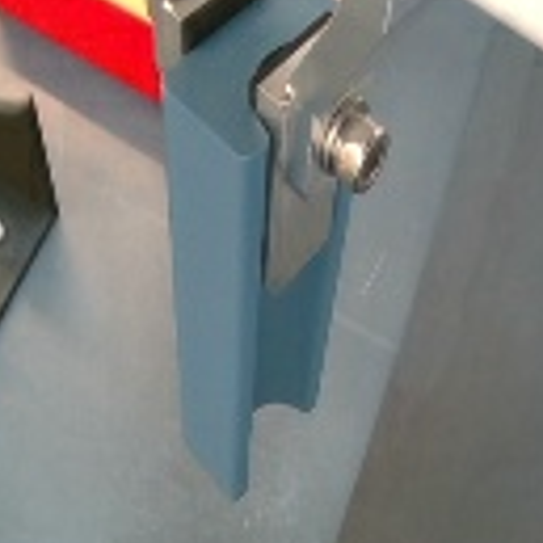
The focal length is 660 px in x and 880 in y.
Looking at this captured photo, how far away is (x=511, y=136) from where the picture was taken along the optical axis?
40.6 cm

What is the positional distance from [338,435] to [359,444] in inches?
0.45

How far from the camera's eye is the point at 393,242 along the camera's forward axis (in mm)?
406

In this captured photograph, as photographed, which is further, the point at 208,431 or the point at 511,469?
the point at 511,469

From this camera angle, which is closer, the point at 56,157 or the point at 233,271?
the point at 233,271

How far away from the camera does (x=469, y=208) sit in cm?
39.4

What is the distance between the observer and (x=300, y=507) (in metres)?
0.332

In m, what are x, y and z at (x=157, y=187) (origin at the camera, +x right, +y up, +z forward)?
(-0.071, 0.039, 0.407)

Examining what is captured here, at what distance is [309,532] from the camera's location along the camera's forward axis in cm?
32.7

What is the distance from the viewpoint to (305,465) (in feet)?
1.122

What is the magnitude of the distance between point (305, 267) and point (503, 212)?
0.788ft

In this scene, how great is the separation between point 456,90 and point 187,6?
1.199ft

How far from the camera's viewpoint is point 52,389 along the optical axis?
0.344 metres

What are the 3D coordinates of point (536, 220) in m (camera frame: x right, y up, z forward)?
(0.135, 0.019, 0.350)

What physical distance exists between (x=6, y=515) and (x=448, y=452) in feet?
0.707

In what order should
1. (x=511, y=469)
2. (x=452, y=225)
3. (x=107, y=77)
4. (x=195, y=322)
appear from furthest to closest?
(x=107, y=77) → (x=452, y=225) → (x=511, y=469) → (x=195, y=322)

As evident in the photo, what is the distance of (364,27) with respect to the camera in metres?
0.107

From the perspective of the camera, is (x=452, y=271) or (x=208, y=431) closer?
(x=208, y=431)

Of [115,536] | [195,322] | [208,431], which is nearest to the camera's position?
[195,322]

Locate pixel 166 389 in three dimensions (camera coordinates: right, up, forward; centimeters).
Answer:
(-5.7, -4.8, 35.1)

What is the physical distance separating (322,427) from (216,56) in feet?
0.795

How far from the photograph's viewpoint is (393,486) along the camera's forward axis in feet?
1.030
